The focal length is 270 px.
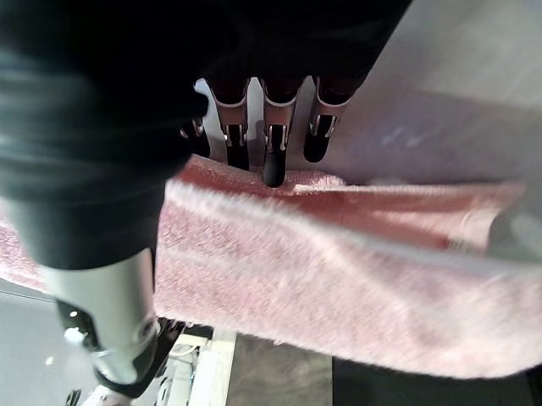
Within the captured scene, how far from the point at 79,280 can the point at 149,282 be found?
19mm

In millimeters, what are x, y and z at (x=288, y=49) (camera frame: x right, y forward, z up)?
(8, 72, 44)

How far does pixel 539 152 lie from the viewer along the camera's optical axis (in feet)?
0.497

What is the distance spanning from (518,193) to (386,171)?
0.086 m

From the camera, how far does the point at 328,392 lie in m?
0.361

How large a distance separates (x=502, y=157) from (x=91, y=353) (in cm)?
22.3

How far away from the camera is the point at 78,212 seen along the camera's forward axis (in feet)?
0.170

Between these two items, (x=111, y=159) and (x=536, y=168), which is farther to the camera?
(x=536, y=168)

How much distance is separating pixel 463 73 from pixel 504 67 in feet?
0.052

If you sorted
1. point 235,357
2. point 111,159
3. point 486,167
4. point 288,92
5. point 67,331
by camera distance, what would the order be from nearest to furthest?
point 111,159 → point 67,331 → point 288,92 → point 486,167 → point 235,357

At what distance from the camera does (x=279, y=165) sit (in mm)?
153

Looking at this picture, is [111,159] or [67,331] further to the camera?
[67,331]

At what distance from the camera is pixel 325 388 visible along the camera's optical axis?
0.363 m

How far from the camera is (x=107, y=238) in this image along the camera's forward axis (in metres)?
0.057

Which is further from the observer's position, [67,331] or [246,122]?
[246,122]

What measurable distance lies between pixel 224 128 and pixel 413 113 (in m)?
0.104

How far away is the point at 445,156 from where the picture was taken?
0.167 m

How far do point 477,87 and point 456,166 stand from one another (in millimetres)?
54

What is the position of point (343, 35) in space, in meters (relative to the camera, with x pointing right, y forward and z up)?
(0.021, 0.066, 0.045)

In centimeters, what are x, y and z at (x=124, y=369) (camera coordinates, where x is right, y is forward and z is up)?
(-4.2, 8.5, -4.9)

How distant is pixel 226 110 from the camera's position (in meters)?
0.127

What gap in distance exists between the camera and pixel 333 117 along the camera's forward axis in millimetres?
133

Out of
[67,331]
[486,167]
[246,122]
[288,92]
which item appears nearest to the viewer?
[67,331]
